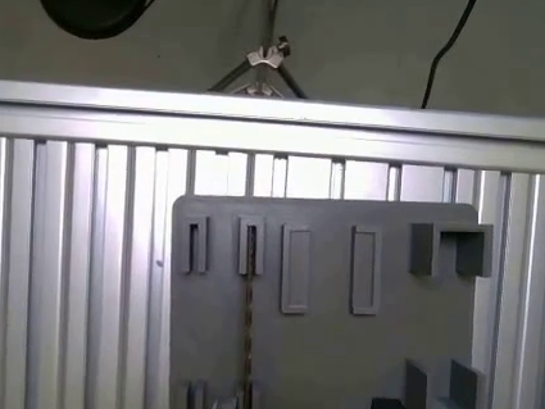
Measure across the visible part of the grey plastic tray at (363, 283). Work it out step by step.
Real size ≈ 20.5 cm
Opposite edges: (171, 352), (469, 360)
Size in the image = √((469 − 171)² + (360 − 352)²) = 298 px
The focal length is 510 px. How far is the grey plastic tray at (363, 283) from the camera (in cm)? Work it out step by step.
Distance from the camera = focal length × real size ÷ size in the image = 510 × 20.5 ÷ 298 = 35.1 cm
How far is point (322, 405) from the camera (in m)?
0.34
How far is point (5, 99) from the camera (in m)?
0.33
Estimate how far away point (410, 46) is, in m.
1.13
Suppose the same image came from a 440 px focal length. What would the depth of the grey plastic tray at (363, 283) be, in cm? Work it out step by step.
Distance from the camera = focal length × real size ÷ size in the image = 440 × 20.5 ÷ 298 = 30.3 cm
